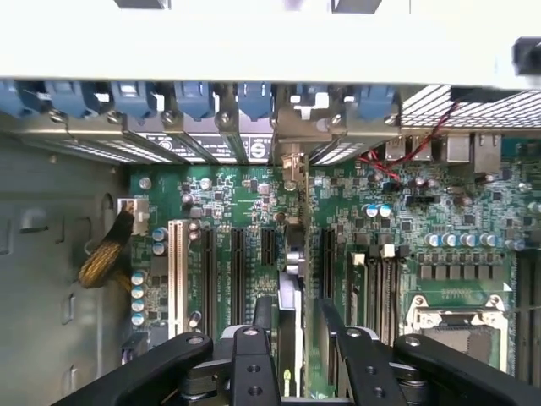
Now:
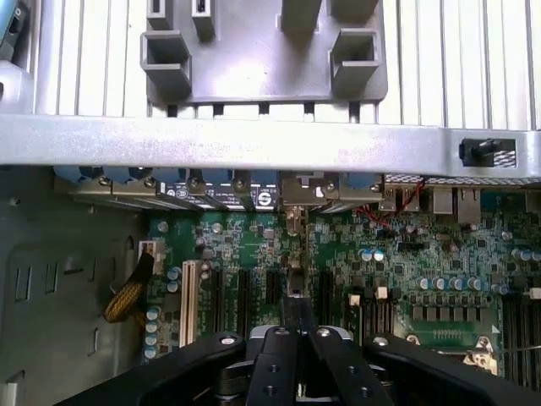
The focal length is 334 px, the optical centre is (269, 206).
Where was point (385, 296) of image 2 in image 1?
[391, 254]
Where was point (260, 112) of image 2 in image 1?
hidden
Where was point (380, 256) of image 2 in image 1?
[387, 212]
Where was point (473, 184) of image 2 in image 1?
[495, 127]
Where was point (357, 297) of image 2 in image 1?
[362, 256]
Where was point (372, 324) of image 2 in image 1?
[377, 285]
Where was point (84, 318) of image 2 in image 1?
[54, 283]
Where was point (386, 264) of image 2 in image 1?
[393, 220]
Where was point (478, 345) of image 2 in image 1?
[488, 304]
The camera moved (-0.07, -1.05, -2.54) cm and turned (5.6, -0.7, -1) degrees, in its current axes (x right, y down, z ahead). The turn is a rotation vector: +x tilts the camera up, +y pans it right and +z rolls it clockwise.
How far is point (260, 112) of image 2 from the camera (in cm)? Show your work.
In image 1: hidden, so can't triangulate
Depth by eye ~ 28.7 cm
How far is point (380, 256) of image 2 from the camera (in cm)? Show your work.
In image 1: (387, 212)
Lens distortion: small
Without the rotation = (387, 212) rotated by (-5.6, 0.7, 1) degrees = (392, 247)
Parallax in x = 392 - 380 = 12 px
Pixels from centre = 392 - 269 = 123 px
Depth = (focal length * move right - pixels from centre * move ahead) / parallax = (334 * (-0.07) - 123 * (-2.54)) / 12 = (-23.38 - (-312.42)) / 12 = 289.04 / 12 = 24.1 cm
